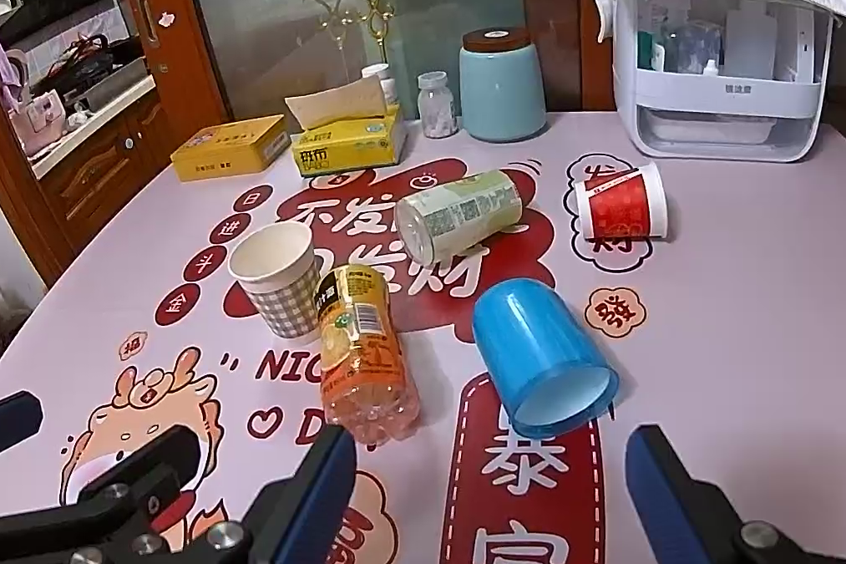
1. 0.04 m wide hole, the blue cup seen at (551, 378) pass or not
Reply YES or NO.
NO
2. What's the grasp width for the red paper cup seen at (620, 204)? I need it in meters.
about 0.079 m
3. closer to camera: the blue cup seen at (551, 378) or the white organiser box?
the blue cup
